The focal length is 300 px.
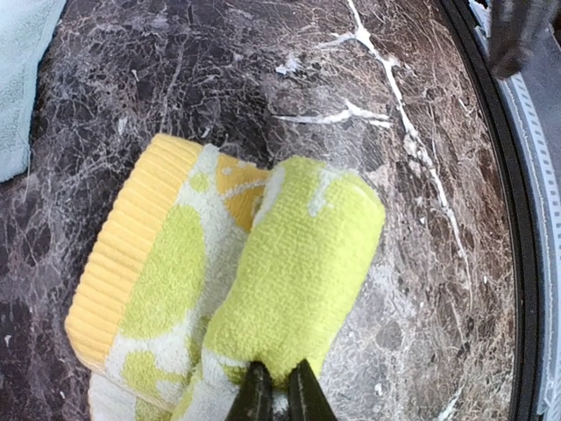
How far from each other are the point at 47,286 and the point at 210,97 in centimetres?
11.6

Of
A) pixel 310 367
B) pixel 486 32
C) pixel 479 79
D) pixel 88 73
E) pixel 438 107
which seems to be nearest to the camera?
pixel 310 367

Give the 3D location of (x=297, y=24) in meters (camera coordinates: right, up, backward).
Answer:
(0.015, 0.117, -0.163)

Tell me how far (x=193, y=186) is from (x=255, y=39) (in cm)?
10.0

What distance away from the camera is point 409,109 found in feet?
0.57

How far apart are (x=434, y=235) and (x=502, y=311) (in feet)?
0.31

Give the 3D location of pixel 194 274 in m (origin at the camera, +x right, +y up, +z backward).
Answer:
(-0.027, -0.022, -0.101)

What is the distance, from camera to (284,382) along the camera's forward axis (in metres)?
0.08

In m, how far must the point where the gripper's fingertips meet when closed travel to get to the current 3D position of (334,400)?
0.06

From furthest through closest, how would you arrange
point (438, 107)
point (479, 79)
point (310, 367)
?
point (479, 79), point (438, 107), point (310, 367)

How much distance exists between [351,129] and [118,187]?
0.12 meters

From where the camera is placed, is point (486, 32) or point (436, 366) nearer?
point (436, 366)

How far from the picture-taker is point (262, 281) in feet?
0.27

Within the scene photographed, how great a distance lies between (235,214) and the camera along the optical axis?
0.361ft

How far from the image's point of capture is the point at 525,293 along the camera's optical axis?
0.18m

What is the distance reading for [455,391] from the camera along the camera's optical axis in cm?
14.3

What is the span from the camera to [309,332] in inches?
3.20

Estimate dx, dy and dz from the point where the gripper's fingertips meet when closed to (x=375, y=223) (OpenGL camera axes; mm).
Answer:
(30, 50, 0)

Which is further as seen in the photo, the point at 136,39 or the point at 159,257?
the point at 136,39

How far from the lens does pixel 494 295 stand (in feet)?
0.54

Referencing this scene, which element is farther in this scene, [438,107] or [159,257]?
[438,107]

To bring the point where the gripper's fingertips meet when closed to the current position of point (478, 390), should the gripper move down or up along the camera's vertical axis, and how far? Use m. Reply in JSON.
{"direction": "down", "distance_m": 0.069}

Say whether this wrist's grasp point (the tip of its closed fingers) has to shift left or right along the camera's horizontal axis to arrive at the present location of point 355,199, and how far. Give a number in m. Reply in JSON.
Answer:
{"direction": "right", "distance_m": 0.023}

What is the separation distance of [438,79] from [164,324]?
23.5cm

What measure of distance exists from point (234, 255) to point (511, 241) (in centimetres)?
21.0

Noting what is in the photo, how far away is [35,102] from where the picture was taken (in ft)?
0.37

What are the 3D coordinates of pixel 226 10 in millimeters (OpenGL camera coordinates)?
(-28, 121, -152)
